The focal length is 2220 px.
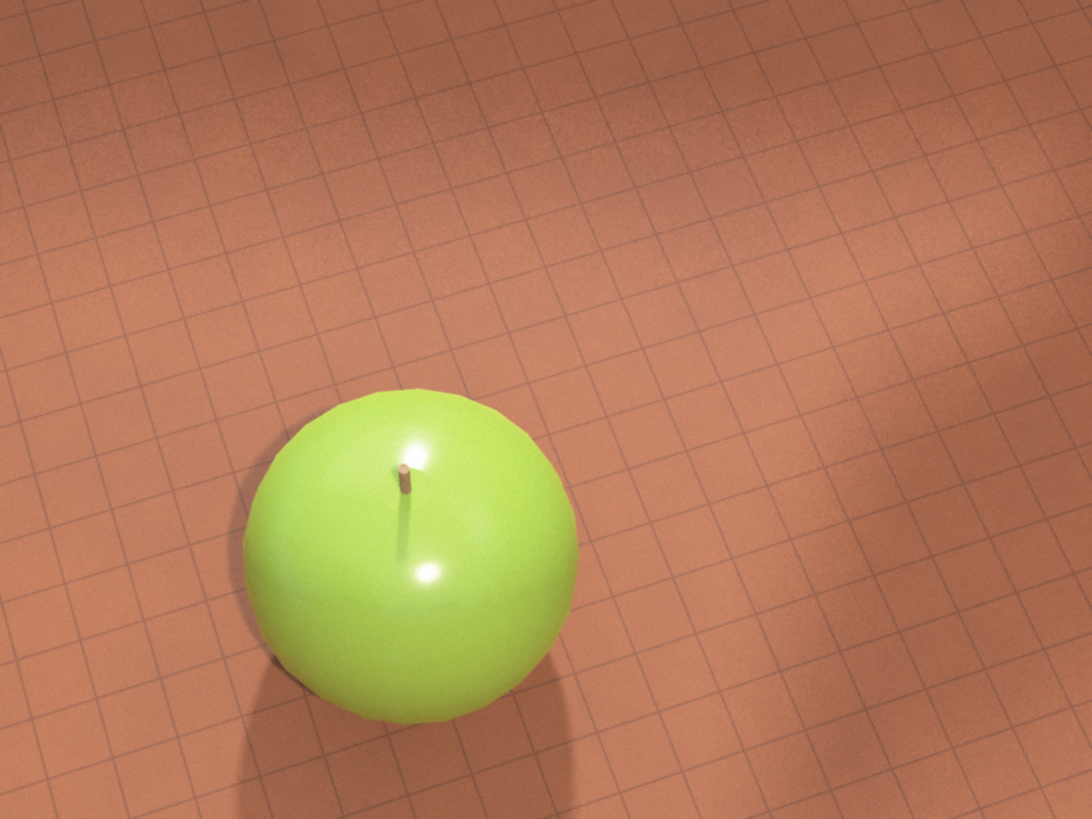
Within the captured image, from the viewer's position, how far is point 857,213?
592mm

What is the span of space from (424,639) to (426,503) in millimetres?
29

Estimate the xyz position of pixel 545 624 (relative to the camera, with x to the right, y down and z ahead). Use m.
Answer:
(0.000, 0.047, 0.488)

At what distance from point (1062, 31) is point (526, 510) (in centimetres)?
24.1

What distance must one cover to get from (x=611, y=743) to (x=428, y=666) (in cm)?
6.7

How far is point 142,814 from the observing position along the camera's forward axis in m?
0.512

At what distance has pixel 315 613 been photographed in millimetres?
475

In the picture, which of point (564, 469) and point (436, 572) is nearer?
point (436, 572)

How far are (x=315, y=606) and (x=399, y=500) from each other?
29 mm

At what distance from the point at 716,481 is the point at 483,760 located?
0.304 ft

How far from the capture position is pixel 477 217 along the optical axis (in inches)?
23.21

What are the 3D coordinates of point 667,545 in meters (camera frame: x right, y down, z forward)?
(0.030, 0.034, 0.546)

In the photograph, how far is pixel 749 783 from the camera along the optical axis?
1.701 feet

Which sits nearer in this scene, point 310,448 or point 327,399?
point 310,448

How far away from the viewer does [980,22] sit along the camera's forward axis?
2.042 ft

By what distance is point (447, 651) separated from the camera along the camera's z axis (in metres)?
0.474

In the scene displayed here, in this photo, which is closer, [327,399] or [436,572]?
[436,572]

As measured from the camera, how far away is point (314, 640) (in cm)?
47.8

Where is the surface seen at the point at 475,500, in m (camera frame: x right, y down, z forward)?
(-0.015, 0.019, 0.476)

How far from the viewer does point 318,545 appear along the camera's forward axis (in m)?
0.474

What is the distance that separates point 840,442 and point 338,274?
0.452ft
